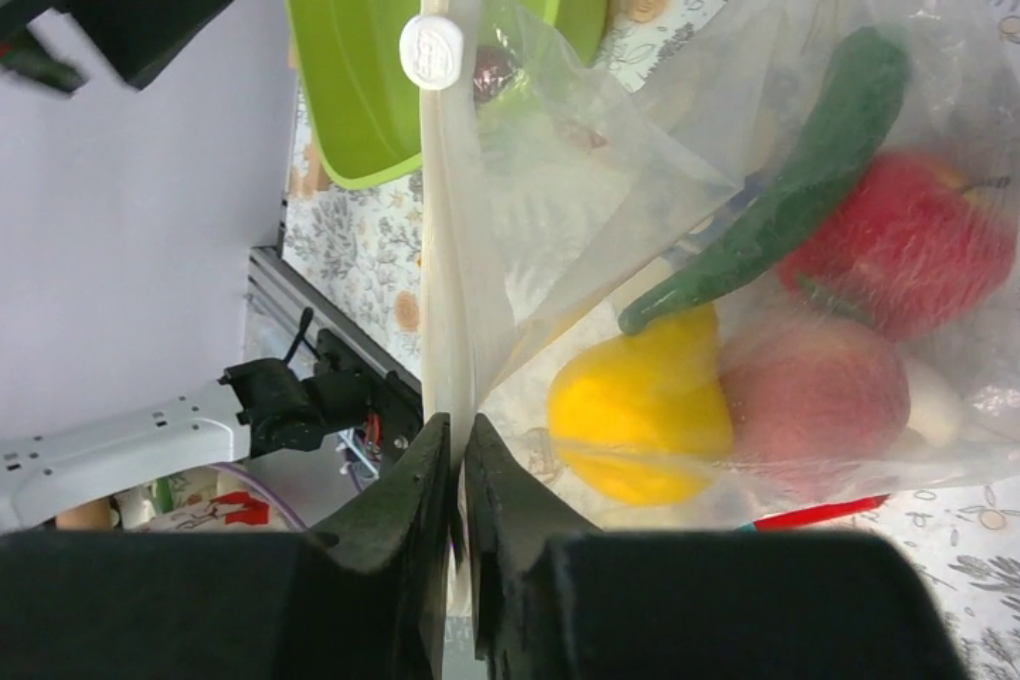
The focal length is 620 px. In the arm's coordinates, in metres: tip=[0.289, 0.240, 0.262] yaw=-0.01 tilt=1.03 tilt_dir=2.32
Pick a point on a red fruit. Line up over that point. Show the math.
Red fruit: pixel (908, 254)
Going straight down, the gripper lands at: (748, 341)
Error right in the image: about 0.037 m
Error up in the image: about 0.034 m
Image right, in the arm's axes = (cos(yaw), sin(yaw)) = (cos(-0.01), sin(-0.01)) = (1.000, -0.010)
Image up, in the arm's axes = (-sin(yaw), cos(yaw)) = (0.010, 1.000)
Move = error right * image right + error up * image up = 0.037 * (1.000, -0.010) + 0.034 * (0.010, 1.000) = (0.037, 0.034) m
Goal = tip + move = (0.289, 0.240) + (0.037, 0.034) = (0.326, 0.274) m
Distance to move = sqrt(0.037^2 + 0.034^2) = 0.050 m
Lined up before moving (within 0.02 m)? 0.050 >= 0.02, so no
